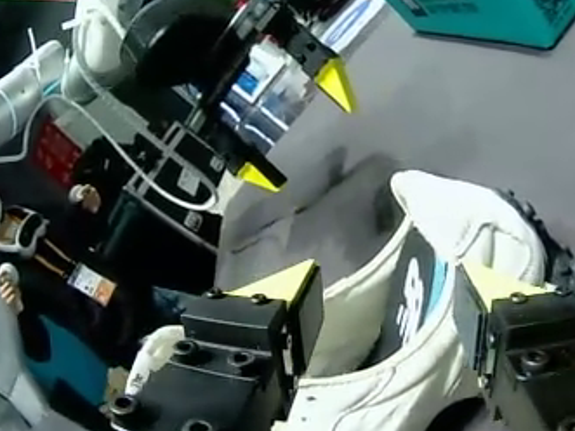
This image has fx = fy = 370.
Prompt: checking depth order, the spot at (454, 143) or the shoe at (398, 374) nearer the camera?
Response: shoe at (398, 374)

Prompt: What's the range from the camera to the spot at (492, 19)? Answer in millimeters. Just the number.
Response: 302

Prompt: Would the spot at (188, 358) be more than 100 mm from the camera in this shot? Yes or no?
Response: No

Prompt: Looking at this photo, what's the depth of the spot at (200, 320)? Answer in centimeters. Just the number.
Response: 9.3

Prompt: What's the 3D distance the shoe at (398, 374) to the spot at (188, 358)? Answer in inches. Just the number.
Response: 3.9

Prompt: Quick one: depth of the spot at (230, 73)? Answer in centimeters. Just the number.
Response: 28.0

